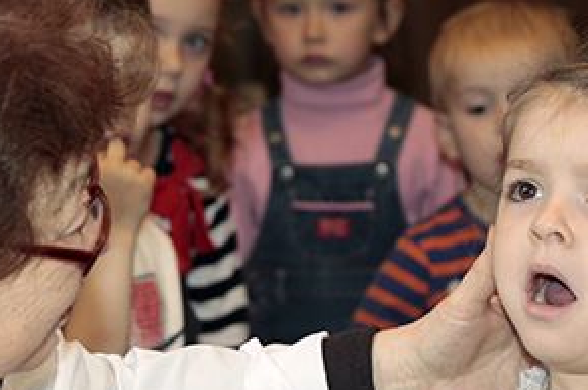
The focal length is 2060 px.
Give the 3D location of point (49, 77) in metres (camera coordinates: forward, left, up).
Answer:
(1.56, 0.19, 0.09)

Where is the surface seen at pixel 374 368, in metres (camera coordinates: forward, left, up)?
(2.07, -0.08, -0.17)

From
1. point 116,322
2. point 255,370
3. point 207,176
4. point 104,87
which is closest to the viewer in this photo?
point 104,87

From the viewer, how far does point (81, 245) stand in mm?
1631

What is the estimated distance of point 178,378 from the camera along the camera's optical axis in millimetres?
2088

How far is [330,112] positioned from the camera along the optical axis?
3.68 meters

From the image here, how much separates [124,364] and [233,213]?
136 centimetres

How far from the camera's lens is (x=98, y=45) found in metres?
1.66

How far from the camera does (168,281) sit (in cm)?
287

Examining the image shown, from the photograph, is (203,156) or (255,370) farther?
(203,156)

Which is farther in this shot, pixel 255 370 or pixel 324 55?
pixel 324 55

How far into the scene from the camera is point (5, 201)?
1.55m

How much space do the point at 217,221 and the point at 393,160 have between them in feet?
1.57

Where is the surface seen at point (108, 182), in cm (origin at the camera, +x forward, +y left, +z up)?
(262, 24, 2)

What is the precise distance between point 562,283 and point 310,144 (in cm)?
178

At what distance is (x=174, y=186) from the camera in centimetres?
310

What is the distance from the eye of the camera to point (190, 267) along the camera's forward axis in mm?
3157

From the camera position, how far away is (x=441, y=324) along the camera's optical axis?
2.04 metres

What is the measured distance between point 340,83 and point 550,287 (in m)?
1.83

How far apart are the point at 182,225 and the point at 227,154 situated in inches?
12.9

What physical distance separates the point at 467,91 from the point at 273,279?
512mm

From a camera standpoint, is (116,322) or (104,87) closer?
(104,87)

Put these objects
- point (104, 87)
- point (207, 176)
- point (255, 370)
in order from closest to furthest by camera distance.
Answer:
1. point (104, 87)
2. point (255, 370)
3. point (207, 176)
